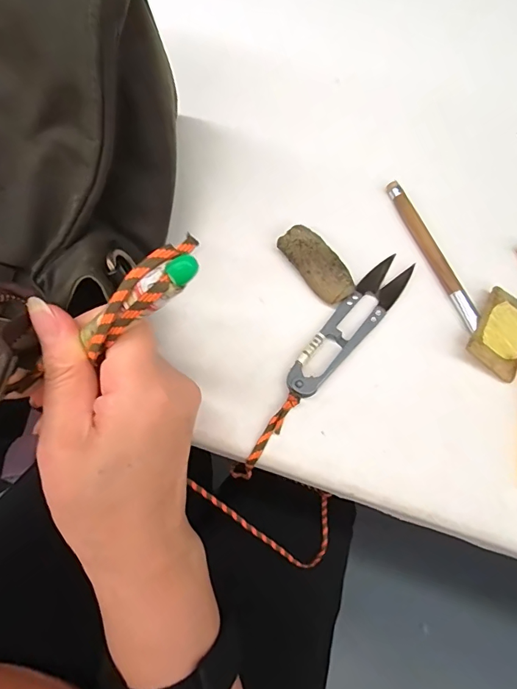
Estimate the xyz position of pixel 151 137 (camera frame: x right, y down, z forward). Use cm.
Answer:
(-5.4, -10.5, 22.1)

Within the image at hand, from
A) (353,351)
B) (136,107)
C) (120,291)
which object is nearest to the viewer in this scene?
(120,291)

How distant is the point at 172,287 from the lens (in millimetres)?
149

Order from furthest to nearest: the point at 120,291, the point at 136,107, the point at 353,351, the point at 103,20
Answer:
the point at 353,351
the point at 136,107
the point at 103,20
the point at 120,291

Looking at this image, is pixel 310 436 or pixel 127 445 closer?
pixel 127 445

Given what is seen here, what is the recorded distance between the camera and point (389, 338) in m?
0.24

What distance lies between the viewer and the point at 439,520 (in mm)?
216

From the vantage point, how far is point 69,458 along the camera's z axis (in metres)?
0.17

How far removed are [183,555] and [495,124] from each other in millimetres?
327

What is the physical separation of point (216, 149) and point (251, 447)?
0.19m

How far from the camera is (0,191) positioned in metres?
0.22

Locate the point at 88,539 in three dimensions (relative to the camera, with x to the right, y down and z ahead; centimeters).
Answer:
(-6.8, 7.8, 17.3)

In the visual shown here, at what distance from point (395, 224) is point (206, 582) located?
22.4 centimetres

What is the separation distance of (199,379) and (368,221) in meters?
0.14

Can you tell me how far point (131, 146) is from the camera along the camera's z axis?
0.707 feet

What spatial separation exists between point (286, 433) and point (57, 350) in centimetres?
11.9

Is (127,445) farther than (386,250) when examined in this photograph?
No

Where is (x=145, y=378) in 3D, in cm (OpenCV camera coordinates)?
(-4.4, 1.3, 16.9)

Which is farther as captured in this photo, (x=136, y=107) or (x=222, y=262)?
(x=222, y=262)

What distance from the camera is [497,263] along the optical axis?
260mm

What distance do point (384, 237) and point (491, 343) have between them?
0.09 metres

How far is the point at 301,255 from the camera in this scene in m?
0.25

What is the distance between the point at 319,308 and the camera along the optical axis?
0.25 meters
